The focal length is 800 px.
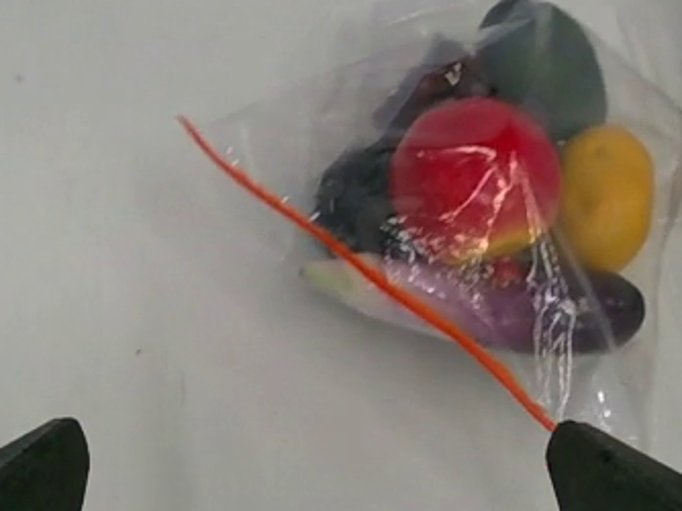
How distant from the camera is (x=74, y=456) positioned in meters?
0.139

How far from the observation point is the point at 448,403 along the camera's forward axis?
16.71 inches

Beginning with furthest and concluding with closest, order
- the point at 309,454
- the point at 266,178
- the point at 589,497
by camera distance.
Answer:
the point at 266,178 > the point at 309,454 > the point at 589,497

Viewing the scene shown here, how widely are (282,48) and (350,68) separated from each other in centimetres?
4.4

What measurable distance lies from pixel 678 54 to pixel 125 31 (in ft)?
1.240

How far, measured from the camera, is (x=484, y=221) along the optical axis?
0.366 metres

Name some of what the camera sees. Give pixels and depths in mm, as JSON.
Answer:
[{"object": "yellow fruit", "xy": [605, 195], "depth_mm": 415}, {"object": "red fruit", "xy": [474, 176], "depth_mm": 365}]

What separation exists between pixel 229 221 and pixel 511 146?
165mm

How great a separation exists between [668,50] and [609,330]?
0.917 ft

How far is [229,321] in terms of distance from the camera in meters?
0.422

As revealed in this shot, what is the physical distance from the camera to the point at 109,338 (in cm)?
40.5

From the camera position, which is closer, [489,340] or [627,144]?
[489,340]

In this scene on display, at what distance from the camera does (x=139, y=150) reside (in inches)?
18.04

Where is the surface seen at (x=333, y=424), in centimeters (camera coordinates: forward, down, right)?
(40.7, 8.8, -0.4)

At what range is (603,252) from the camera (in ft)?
1.349

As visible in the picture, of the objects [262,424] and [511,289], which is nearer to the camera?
[511,289]

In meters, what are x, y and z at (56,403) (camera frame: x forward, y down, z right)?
(0.384, 0.073, -0.140)

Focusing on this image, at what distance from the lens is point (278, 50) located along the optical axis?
1.673 feet
